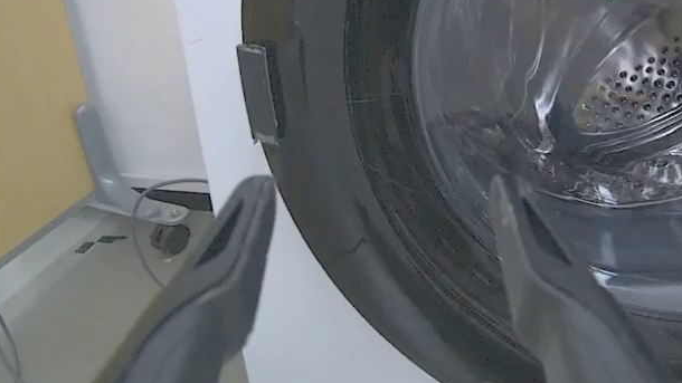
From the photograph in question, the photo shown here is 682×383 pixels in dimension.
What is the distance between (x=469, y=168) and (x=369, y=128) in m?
0.080

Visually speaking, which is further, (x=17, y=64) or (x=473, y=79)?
(x=17, y=64)

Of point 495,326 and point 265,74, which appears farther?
point 495,326

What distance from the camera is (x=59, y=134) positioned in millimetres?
988

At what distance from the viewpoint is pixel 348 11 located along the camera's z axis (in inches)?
12.04

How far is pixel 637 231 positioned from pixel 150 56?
87.4 centimetres

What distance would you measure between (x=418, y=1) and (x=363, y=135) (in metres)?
0.088

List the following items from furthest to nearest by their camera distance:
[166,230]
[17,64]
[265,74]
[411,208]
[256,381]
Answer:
[166,230], [17,64], [256,381], [411,208], [265,74]

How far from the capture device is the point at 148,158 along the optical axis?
1.112m

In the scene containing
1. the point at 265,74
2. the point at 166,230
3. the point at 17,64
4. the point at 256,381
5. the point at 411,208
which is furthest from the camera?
the point at 166,230

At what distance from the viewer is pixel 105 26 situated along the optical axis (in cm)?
98.1

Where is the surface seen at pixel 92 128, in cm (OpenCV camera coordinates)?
(-45.8, -11.7, 103.7)

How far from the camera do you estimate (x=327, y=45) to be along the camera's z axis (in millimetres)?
313

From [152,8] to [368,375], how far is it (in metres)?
0.751

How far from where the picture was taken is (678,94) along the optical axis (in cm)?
33.4

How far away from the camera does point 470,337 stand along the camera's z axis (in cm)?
38.2

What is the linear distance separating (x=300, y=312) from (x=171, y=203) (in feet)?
2.496

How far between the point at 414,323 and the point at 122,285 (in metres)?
0.722

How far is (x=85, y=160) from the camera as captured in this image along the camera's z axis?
3.443 ft

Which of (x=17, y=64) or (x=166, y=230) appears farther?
(x=166, y=230)

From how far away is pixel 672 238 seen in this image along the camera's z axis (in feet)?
1.200

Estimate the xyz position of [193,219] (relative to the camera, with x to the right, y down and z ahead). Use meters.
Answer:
(-0.280, 0.052, 1.069)

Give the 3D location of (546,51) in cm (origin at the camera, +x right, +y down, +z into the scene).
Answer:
(13.2, -9.1, 34.0)
